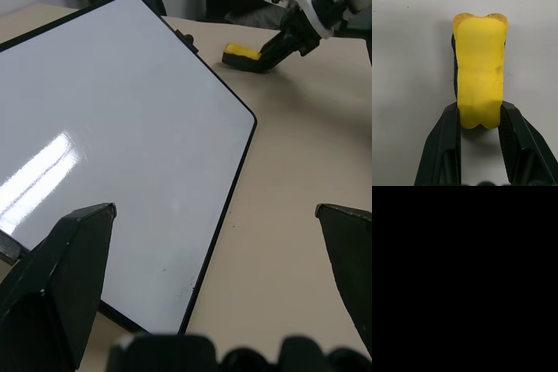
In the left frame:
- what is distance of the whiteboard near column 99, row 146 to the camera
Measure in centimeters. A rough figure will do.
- 21 centimetres
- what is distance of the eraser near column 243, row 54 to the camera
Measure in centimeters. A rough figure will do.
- 46 centimetres
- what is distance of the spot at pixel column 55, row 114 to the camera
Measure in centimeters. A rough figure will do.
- 20 centimetres
